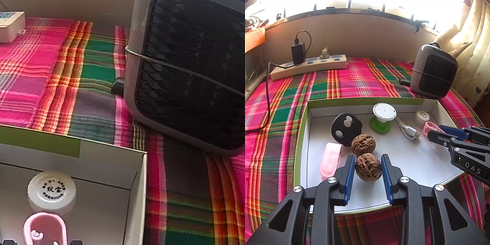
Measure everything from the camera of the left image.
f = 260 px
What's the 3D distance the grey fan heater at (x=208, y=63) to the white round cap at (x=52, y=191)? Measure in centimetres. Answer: Around 13.0 cm
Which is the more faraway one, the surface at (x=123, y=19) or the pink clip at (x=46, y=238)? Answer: The surface at (x=123, y=19)
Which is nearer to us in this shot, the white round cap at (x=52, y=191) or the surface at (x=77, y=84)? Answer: The white round cap at (x=52, y=191)
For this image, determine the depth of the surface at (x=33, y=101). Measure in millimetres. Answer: Around 226 mm
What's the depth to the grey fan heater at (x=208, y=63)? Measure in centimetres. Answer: Around 17.0 cm
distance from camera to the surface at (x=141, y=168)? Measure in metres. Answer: Around 0.142 m
